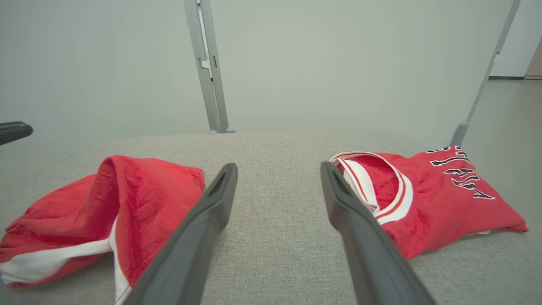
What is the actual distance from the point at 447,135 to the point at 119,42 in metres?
1.27

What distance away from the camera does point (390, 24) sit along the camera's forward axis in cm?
66.0

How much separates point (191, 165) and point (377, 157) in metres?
0.30

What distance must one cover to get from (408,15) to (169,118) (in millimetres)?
894

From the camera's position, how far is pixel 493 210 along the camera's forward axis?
0.24m

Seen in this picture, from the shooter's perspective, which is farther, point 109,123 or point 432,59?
point 109,123

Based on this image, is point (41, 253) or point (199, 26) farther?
point (199, 26)

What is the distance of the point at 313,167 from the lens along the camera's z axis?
13.67 inches

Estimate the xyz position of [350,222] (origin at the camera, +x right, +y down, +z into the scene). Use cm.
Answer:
(2.9, 2.5, 7.5)

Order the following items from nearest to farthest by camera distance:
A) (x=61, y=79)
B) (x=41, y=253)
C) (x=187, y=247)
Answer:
1. (x=187, y=247)
2. (x=41, y=253)
3. (x=61, y=79)

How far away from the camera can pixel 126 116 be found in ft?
2.60

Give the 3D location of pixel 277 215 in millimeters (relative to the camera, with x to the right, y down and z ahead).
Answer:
(8, 80, 261)

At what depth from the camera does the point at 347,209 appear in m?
0.08

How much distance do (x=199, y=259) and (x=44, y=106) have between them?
112.0 cm

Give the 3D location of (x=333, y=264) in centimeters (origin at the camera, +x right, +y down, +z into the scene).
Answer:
(6.3, 11.4, 20.9)

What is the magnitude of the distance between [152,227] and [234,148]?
0.24m

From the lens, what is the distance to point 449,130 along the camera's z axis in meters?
0.83

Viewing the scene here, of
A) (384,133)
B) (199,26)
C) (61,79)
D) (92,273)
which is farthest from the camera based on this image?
(61,79)

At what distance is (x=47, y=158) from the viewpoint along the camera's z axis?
415 mm

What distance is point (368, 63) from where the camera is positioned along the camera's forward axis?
28.27 inches

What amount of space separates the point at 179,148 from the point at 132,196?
0.25 metres

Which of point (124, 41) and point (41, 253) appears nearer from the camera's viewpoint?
point (41, 253)

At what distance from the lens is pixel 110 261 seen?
21.5 centimetres
